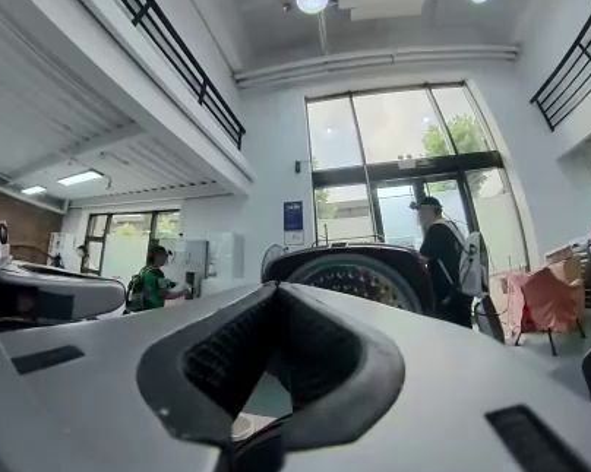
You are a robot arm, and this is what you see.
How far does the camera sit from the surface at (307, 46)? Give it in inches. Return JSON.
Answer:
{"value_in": 142.1}
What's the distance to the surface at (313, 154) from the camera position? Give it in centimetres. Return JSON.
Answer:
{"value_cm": 370.2}
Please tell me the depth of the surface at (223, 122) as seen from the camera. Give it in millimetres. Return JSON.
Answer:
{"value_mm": 3083}
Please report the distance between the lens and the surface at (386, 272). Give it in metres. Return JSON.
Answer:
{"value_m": 0.331}
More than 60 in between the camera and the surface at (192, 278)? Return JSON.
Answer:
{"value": true}
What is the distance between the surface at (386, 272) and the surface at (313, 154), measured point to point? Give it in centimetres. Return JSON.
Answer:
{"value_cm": 369.0}
